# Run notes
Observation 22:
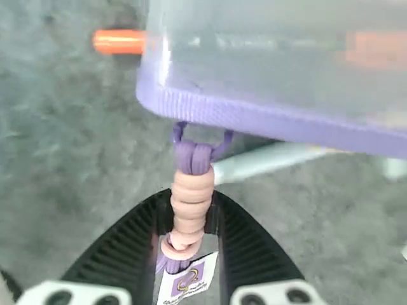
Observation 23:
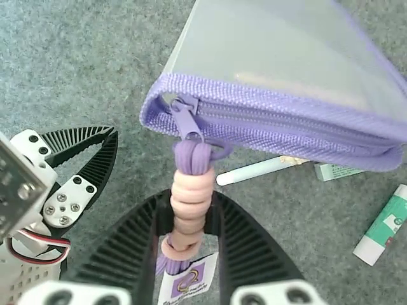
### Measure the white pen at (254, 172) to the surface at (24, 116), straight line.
Roughly 23.0 centimeters in a straight line.

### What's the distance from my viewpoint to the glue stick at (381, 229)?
Somewhere near 27.4 centimeters.

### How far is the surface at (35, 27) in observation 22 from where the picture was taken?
13.2 centimeters, roughly.

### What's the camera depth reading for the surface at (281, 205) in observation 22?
Close to 18.6 centimeters.

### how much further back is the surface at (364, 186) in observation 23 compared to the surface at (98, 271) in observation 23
It's 20.0 centimeters farther away.

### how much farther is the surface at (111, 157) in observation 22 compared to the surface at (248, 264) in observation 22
8.3 centimeters farther.

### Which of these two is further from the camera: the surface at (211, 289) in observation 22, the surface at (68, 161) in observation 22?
The surface at (211, 289) in observation 22, I'd say.

